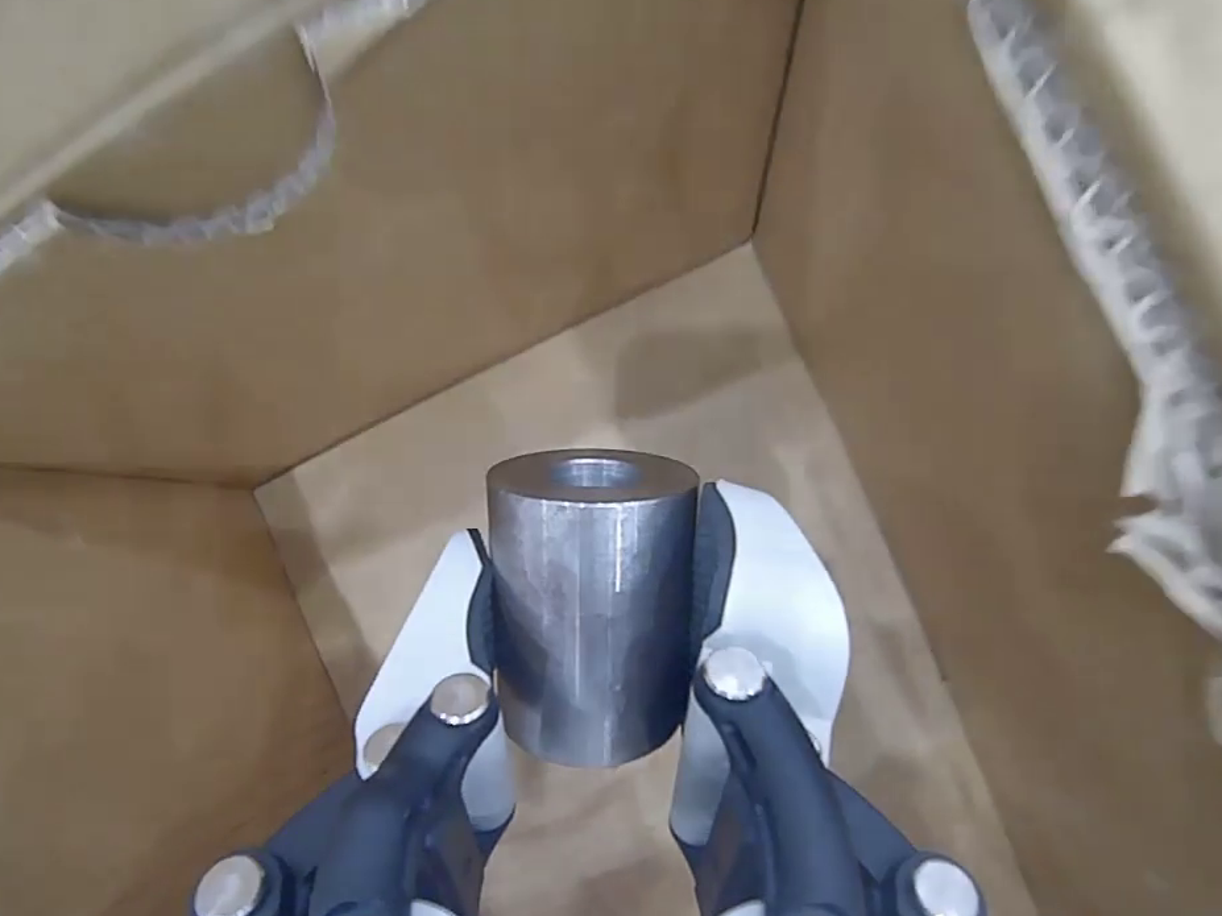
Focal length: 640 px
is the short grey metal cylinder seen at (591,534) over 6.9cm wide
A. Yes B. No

B

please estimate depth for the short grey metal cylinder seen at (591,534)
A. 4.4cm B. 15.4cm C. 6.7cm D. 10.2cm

D

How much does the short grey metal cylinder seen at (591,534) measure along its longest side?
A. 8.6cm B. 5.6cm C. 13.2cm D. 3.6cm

B

